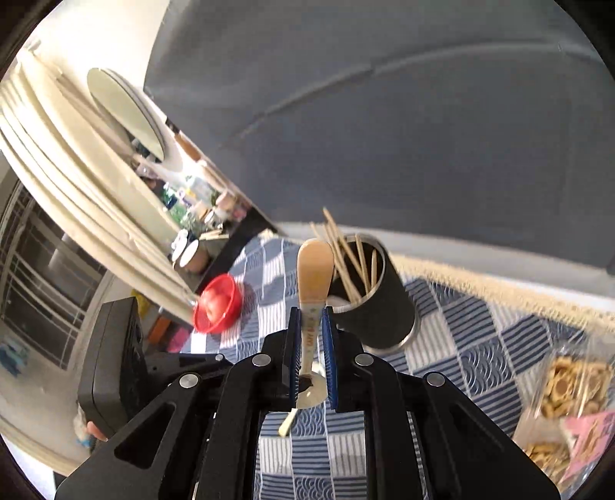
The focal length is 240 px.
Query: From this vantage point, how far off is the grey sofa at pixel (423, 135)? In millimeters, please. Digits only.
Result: 229
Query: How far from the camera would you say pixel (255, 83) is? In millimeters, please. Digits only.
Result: 285
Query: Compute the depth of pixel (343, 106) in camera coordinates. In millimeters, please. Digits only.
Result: 256
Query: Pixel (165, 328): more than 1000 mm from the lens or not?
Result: Yes.
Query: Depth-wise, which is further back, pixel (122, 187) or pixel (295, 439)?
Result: pixel (122, 187)
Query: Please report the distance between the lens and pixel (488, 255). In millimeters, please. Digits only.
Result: 304
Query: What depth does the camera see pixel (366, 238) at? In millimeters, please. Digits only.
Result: 276
